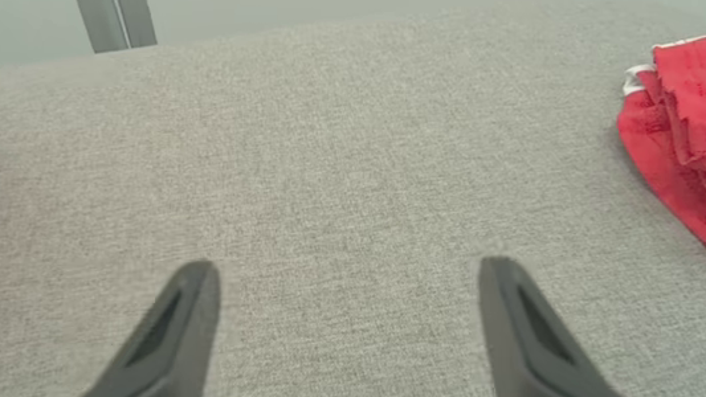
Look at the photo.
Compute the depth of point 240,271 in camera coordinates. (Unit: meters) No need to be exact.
About 0.24 meters from the camera.
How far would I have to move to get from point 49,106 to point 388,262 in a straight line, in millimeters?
It comes to 217 millimeters.
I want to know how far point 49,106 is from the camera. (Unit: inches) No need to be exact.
Depth: 14 inches.
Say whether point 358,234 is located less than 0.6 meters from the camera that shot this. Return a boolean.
true
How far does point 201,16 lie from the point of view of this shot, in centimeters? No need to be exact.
The camera is 68 centimeters from point 201,16.
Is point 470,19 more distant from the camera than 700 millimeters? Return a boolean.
false
